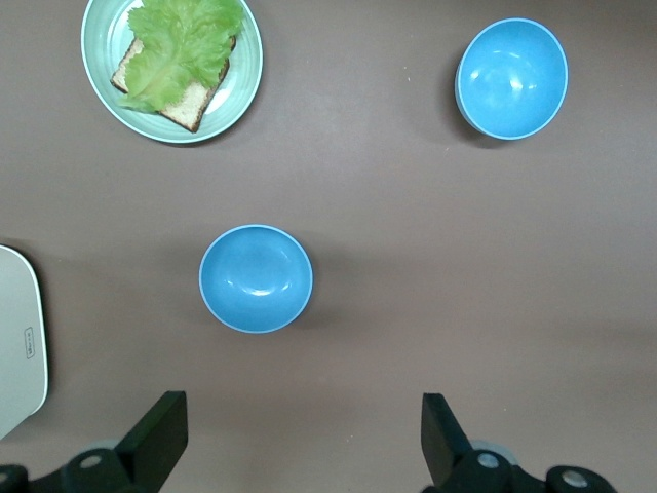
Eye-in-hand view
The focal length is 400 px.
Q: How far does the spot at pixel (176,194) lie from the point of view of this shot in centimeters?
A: ~50.4 centimeters.
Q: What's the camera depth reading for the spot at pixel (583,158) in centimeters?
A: ~54.1 centimeters.
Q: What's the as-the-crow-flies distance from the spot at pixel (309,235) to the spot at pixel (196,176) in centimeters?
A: ~16.2 centimeters.
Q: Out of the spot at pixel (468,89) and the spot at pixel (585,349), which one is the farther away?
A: The spot at pixel (585,349).
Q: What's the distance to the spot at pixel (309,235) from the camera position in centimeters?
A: ~52.8 centimeters.
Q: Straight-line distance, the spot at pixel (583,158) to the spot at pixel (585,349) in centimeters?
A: ~28.3 centimeters.
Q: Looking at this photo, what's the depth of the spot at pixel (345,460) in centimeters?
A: ~59.4 centimeters.
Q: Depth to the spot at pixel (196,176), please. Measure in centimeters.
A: ~50.2 centimeters.
